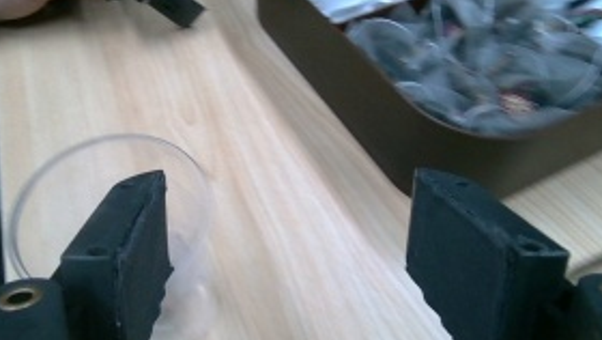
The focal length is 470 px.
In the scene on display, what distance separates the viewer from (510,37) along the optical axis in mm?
284

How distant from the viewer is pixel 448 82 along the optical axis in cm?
26.6

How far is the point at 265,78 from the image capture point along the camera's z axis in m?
0.334

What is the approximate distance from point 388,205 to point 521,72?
9.9cm

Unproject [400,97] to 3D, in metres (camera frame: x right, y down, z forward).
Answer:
(0.048, -0.035, 0.237)

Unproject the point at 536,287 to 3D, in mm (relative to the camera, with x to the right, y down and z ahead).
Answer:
(35, 18, 75)

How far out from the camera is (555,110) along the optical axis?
0.252 m

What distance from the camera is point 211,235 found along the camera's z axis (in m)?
0.256

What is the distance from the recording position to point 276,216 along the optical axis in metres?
0.265

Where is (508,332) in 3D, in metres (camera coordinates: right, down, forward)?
(0.032, 0.026, 0.077)

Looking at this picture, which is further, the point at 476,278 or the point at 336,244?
the point at 336,244

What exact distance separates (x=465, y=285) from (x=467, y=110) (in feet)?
0.590

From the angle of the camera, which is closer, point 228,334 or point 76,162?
point 76,162

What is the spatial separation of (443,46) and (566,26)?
0.066 meters

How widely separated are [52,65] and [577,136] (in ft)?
1.136

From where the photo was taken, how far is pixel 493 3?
0.976 feet

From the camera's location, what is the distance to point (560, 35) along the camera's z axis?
277mm

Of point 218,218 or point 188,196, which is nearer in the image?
point 188,196

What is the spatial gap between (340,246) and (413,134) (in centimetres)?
7.0

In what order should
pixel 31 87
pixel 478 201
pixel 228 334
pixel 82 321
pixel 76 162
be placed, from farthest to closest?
pixel 31 87, pixel 228 334, pixel 76 162, pixel 478 201, pixel 82 321

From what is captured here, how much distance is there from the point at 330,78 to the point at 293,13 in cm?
5.1

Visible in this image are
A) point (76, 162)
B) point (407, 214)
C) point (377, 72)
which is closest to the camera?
point (76, 162)

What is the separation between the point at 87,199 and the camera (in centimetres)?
18.0
